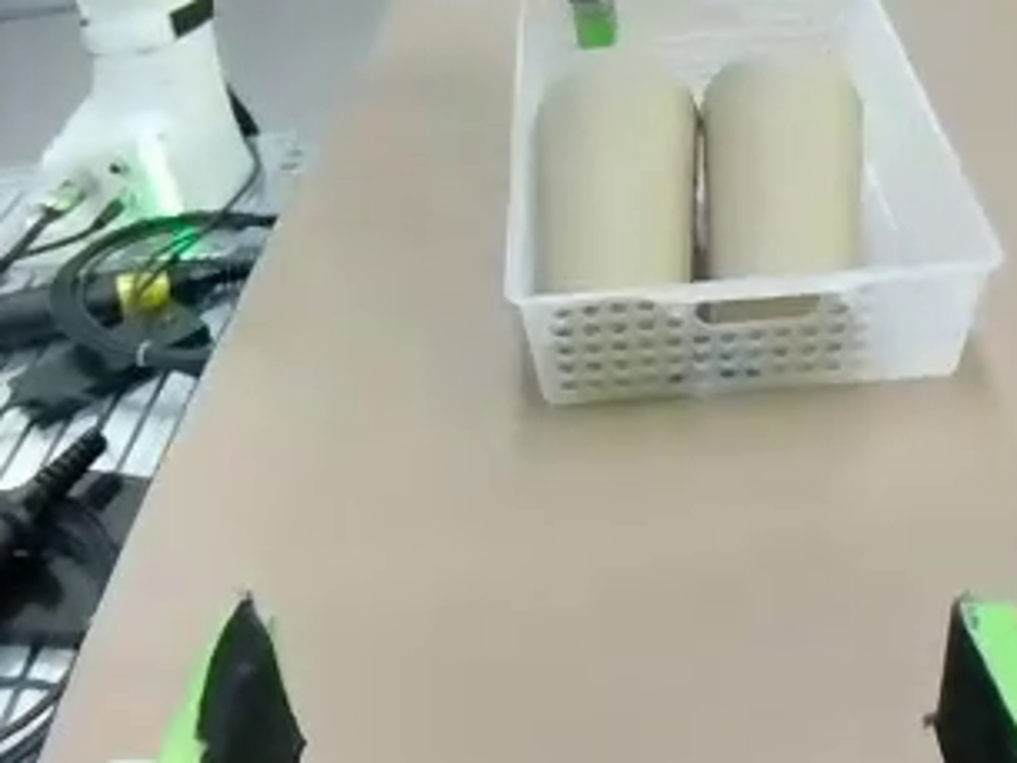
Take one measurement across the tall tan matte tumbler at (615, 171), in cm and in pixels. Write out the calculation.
True size ≈ 7.4 cm
Opposite edges: (538, 171), (695, 171)
Apparent size = 695 - 538 = 157 px
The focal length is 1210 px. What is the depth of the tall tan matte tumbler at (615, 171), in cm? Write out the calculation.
Distance from the camera = focal length · true size / apparent size = 1210 · 7.4 / 157 = 57.0 cm
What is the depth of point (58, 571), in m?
0.63
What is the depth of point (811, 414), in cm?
53.0
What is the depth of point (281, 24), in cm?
337.2
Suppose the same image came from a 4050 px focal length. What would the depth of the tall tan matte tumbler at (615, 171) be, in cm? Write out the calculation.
Distance from the camera = focal length · true size / apparent size = 4050 · 7.4 / 157 = 190.9 cm
